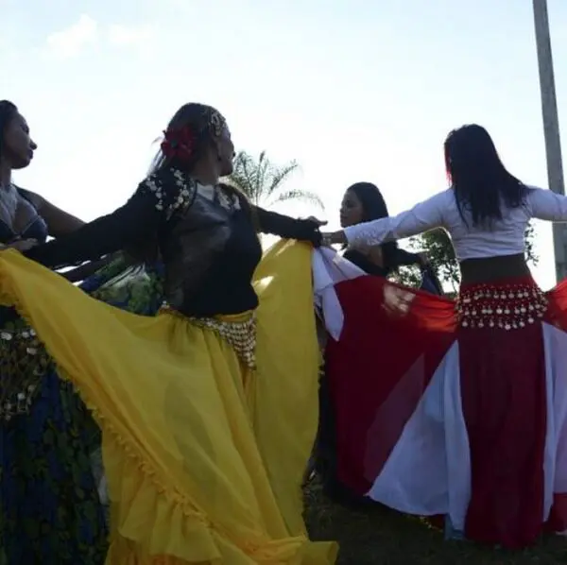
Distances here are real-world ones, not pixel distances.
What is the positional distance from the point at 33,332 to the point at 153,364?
556 millimetres

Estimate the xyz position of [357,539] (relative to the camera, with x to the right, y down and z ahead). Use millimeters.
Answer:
(363, 1262, 4324)

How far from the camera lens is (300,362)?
3.90 meters

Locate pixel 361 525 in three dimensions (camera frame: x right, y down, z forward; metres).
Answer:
(0.40, 1.26, 4.57)

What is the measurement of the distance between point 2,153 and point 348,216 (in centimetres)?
222

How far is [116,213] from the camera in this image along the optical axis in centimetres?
326

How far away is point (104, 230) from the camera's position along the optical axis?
10.6 feet

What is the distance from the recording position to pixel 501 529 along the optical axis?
4.08 m

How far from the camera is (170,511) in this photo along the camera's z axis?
9.61 feet

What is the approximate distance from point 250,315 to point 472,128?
149 centimetres

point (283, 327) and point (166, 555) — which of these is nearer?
point (166, 555)

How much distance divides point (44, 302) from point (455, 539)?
91.8 inches

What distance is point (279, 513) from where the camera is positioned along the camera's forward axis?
10.7 feet

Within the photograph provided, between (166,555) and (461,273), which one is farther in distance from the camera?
(461,273)

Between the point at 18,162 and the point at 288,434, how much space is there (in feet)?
5.23

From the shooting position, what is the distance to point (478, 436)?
4.24 meters

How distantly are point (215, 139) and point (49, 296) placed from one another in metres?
0.94

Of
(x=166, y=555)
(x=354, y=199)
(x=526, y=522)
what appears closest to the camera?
(x=166, y=555)

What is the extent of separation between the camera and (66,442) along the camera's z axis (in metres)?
3.44

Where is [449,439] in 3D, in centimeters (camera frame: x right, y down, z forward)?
(80, 76, 426)

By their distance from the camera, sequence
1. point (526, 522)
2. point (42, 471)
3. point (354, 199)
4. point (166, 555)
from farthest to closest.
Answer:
point (354, 199), point (526, 522), point (42, 471), point (166, 555)

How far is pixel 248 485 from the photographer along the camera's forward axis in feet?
10.1

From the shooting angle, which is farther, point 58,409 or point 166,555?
point 58,409
